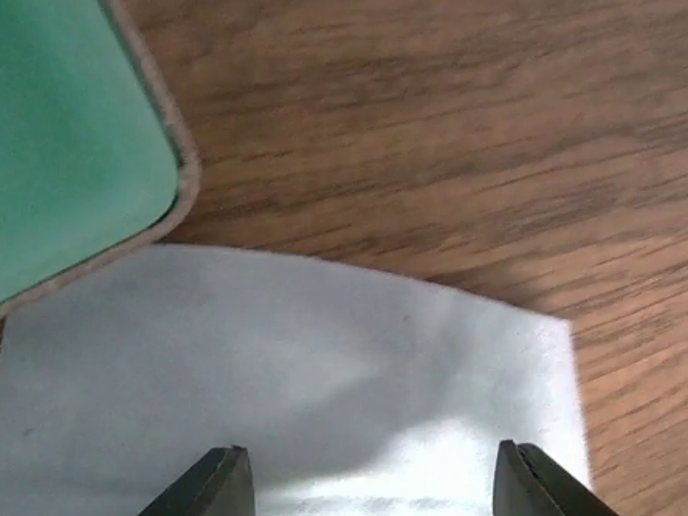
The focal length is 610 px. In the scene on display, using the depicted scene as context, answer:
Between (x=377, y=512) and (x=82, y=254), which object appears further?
(x=377, y=512)

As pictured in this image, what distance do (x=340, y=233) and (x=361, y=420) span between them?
0.033 metres

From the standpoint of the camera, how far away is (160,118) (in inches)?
2.82

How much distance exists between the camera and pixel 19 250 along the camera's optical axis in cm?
7.6

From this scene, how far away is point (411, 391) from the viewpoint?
0.108 metres

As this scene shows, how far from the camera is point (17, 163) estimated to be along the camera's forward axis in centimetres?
8.0

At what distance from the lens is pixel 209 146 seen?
0.090 meters

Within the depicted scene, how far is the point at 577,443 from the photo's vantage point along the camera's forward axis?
0.403ft

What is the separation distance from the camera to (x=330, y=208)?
9.8 cm

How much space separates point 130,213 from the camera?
0.072m

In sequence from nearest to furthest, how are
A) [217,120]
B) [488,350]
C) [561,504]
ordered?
[561,504]
[217,120]
[488,350]

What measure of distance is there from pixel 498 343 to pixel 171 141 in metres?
0.070

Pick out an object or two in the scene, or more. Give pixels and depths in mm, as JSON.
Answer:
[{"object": "cloth", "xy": [287, 378], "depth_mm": 100}]

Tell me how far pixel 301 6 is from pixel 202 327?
0.051m

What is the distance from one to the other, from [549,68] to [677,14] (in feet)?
0.107

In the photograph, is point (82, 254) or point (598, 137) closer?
point (82, 254)

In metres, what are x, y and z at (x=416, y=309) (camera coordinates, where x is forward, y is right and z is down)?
(0.106, 0.013, 0.009)

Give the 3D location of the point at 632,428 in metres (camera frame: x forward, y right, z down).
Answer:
(0.128, 0.062, 0.037)
